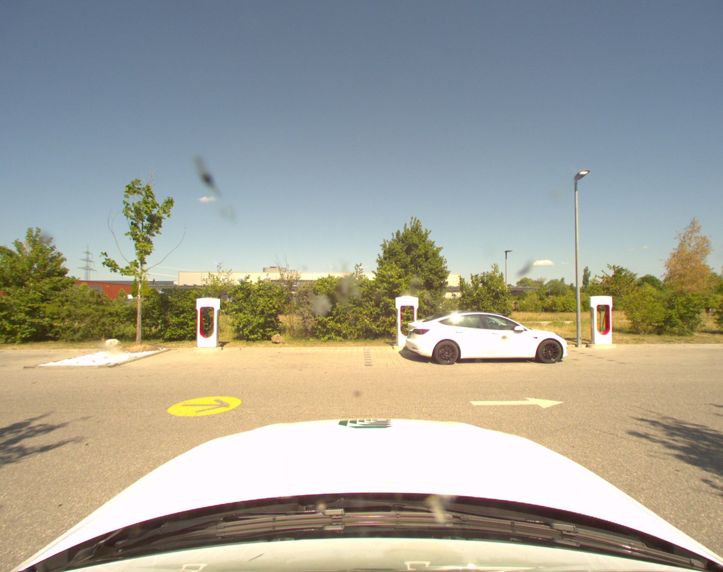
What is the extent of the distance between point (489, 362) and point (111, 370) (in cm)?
1000

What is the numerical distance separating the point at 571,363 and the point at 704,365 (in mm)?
3215

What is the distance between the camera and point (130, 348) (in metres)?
10.9

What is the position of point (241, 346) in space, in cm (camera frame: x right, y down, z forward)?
(-451, 224, 1194)

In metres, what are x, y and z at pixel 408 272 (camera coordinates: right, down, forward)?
(2.30, -0.65, 15.71)

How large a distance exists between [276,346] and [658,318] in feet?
51.6

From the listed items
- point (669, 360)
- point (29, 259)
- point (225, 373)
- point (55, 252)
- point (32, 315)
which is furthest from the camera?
point (55, 252)

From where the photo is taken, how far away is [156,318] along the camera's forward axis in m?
13.5

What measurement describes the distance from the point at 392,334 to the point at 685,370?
8868 mm

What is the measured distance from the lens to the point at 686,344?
38.0 feet

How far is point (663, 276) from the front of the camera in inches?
1141

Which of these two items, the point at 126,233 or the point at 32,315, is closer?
the point at 126,233

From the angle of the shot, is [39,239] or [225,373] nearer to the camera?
[225,373]

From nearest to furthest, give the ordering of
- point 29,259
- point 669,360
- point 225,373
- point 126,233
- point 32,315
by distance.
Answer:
1. point 225,373
2. point 669,360
3. point 126,233
4. point 32,315
5. point 29,259

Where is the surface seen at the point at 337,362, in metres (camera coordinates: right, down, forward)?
(-0.69, 2.14, 8.99)

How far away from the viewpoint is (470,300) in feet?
44.9

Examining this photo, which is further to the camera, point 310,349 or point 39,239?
point 39,239

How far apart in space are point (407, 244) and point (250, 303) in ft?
26.7

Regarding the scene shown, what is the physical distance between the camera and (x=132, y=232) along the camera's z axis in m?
11.5

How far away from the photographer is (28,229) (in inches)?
701

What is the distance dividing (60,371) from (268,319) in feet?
21.5

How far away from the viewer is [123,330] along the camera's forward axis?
43.1 feet

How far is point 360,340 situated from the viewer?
523 inches
